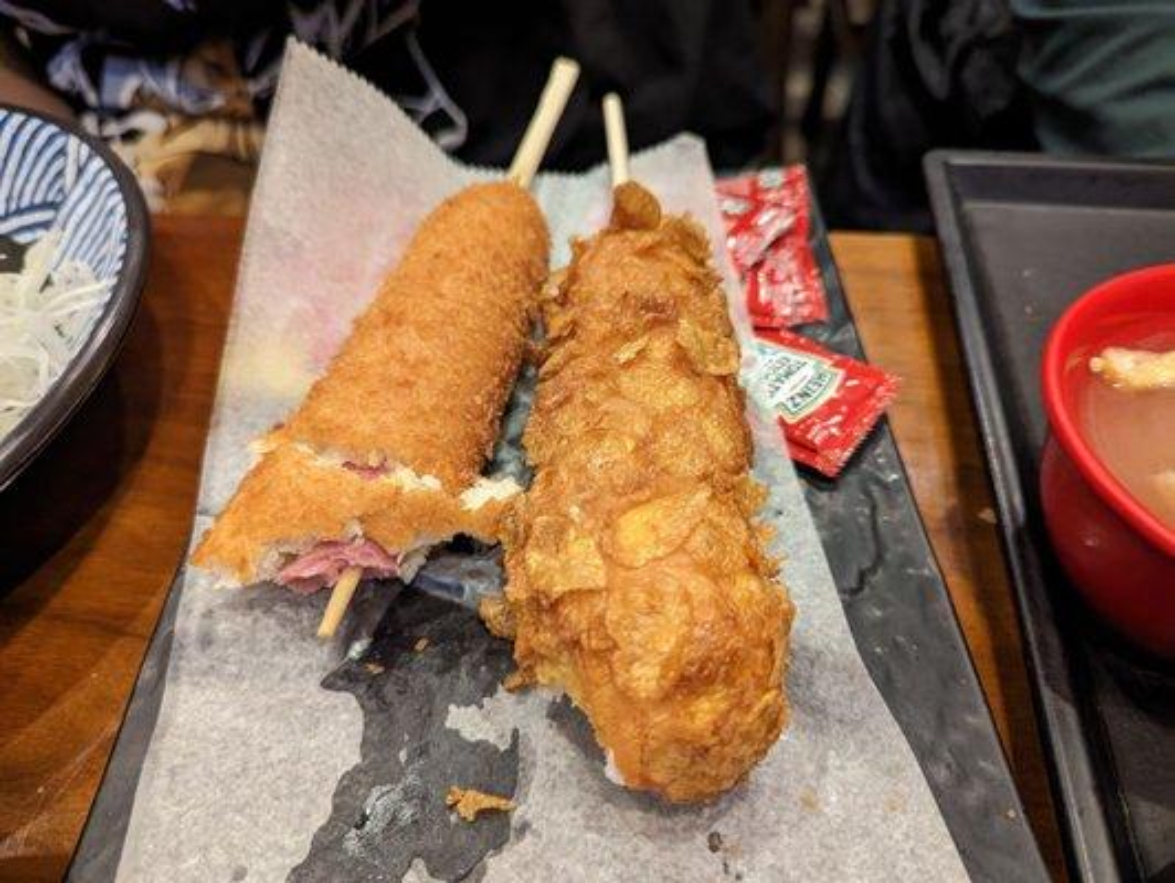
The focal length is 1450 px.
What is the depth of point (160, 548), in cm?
34.5
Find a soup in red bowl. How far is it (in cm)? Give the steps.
Location: (1116, 451)
Edges: (1112, 279), (1129, 636)
Span in the image = √((1129 - 1112)² + (636 - 279)²) = 357 px
True span ≈ 7.6 cm
Depth = focal length · true span / span in the image = 1450 · 7.6 / 357 = 30.9 cm
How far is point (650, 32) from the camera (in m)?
0.441
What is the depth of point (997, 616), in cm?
33.3
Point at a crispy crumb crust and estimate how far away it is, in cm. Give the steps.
Location: (646, 517)
Edges: (619, 190), (672, 800)
Span in the image = √((672 - 619)² + (800 - 190)²) = 612 px
True span ≈ 12.8 cm
Depth = focal length · true span / span in the image = 1450 · 12.8 / 612 = 30.3 cm
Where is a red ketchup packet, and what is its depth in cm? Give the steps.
Location: (774, 246)
Edges: (756, 173), (791, 325)
Span in the image = √((791 - 756)² + (325 - 173)²) = 156 px
True span ≈ 4.4 cm
Depth = focal length · true span / span in the image = 1450 · 4.4 / 156 = 40.9 cm
